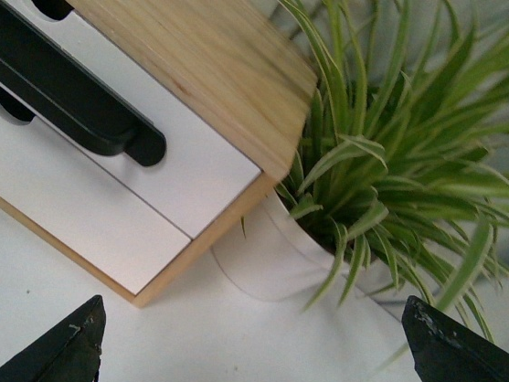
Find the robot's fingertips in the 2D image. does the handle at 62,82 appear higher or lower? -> higher
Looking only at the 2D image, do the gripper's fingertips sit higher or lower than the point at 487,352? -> higher
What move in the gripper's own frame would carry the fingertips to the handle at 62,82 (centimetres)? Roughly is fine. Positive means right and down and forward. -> -10, -4, +15
